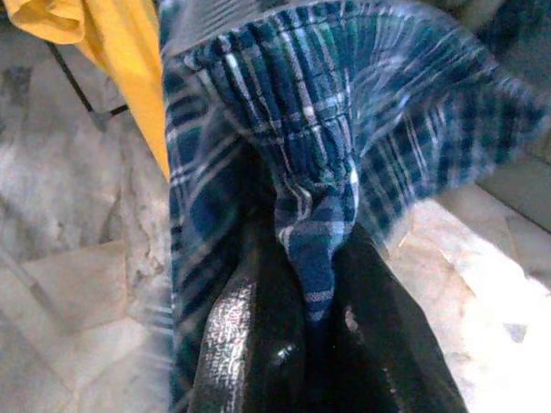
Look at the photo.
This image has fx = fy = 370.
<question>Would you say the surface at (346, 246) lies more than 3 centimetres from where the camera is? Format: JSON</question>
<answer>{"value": true}</answer>
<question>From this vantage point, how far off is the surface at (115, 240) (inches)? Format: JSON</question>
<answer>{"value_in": 33.1}</answer>
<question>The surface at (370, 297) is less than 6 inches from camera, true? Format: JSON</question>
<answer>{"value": true}</answer>
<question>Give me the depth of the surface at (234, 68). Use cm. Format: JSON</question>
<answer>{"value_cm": 6.1}</answer>
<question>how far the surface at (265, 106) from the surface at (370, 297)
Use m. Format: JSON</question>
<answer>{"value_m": 0.036}</answer>
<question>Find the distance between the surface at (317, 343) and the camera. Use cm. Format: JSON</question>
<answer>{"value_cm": 6.2}</answer>
